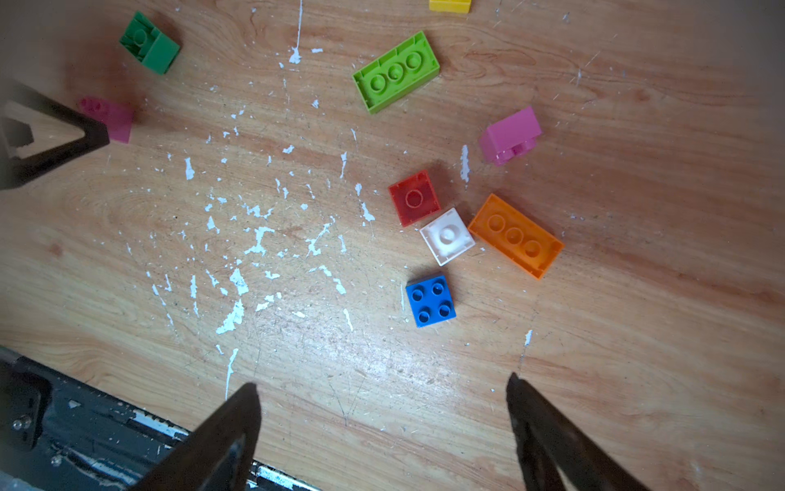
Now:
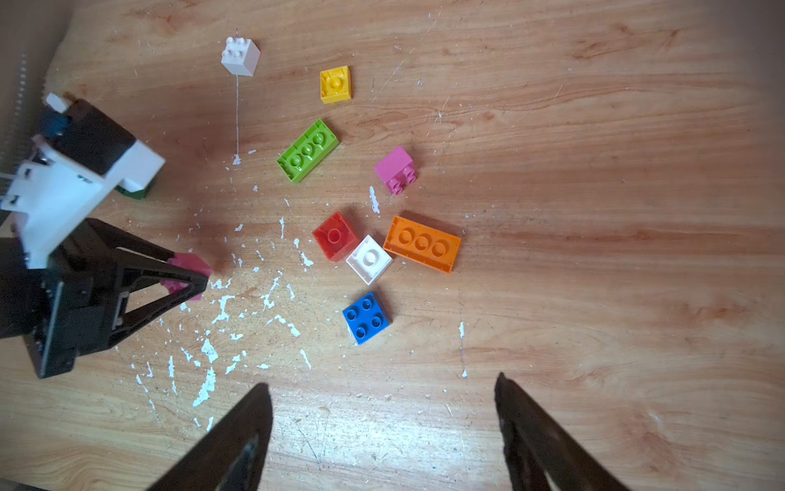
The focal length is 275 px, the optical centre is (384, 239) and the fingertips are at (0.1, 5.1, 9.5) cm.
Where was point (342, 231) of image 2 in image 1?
[424, 195]
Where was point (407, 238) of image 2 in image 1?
[499, 224]
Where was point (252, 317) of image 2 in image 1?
[293, 259]
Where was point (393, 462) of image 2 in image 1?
[422, 437]
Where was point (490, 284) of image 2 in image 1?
[575, 299]
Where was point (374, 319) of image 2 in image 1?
[442, 307]
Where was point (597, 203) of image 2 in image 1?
[730, 246]
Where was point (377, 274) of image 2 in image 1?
[453, 256]
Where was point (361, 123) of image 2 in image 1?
[471, 54]
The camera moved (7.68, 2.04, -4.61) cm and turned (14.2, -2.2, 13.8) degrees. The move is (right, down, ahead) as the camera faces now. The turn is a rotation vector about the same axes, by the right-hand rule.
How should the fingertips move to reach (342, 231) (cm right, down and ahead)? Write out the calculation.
In image 1: (424, 195)
Lens distortion: small
With the camera's turn undone = (424, 195) rotated by (-14.2, 2.2, -13.8) degrees = (431, 253)
Disparity in x = 431 - 342 = 89 px
Pixels from centre = 431 - 384 = 47 px
Depth = (focal length · move right - pixels from centre · move ahead) / disparity = (275 · 7.68 - 47 · (-4.61)) / 89 = (2112 - (-216.67)) / 89 = 2328.67 / 89 = 26.2 cm
Right of the camera = (x - centre x) · depth / focal length = (342 - 384) · 26.2 / 275 = -4.0 cm
Down from the camera = (y - centre y) · depth / focal length = (231 - 239) · 26.2 / 275 = -0.8 cm
Offset = (right, down, depth) - fingertips = (-4.0, -0.8, 26.2) - (0.1, 5.1, 9.5) = (-4.1, -5.9, 16.7) cm
Would closing now pinch that exact spot? no
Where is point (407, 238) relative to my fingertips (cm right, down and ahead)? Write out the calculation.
In image 1: (499, 224)
Lens distortion: small
With the camera's turn undone = (499, 224) rotated by (-14.2, 2.2, -13.8) degrees = (513, 263)
Disparity in x = 513 - 407 = 106 px
Pixels from centre = 513 - 384 = 129 px
Depth = (focal length · move right - pixels from centre · move ahead) / disparity = (275 · 7.68 - 129 · (-4.61)) / 106 = (2112 - (-594.69)) / 106 = 2706.69 / 106 = 25.5 cm
Right of the camera = (x - centre x) · depth / focal length = (407 - 384) · 25.5 / 275 = 2.1 cm
Down from the camera = (y - centre y) · depth / focal length = (238 - 239) · 25.5 / 275 = -0.1 cm
Offset = (right, down, depth) - fingertips = (2.1, -0.1, 25.5) - (0.1, 5.1, 9.5) = (2.0, -5.2, 16.0) cm
Would closing now pinch that exact spot? no
